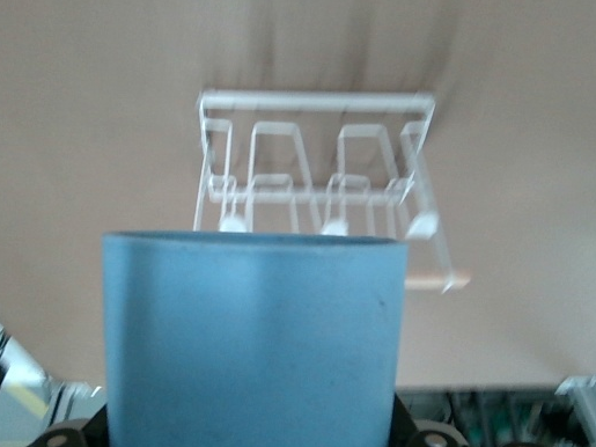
<question>I'd like to know which is nearer the camera: the cup holder near (314, 166) or the point at (236, 330).</question>
<answer>the point at (236, 330)</answer>
<question>Give me the range from the camera to the point at (12, 195). Answer in centimetres.</question>
<answer>52.5 cm</answer>
<question>Is the separation between the point at (591, 35) and the camera under 25 cm? Reply YES or NO.</question>
<answer>NO</answer>
<question>does the point at (535, 139) sit closer to the lens than the point at (232, 8) does
Reply YES or NO.</question>
<answer>NO</answer>
<question>Please report the distance between the lens and the point at (350, 73). Answer in centimetres.</question>
<answer>42.7 cm</answer>
<question>What's the distance from my viewpoint to the point at (397, 110) (centimetres)?</question>
<answer>45.8 cm</answer>
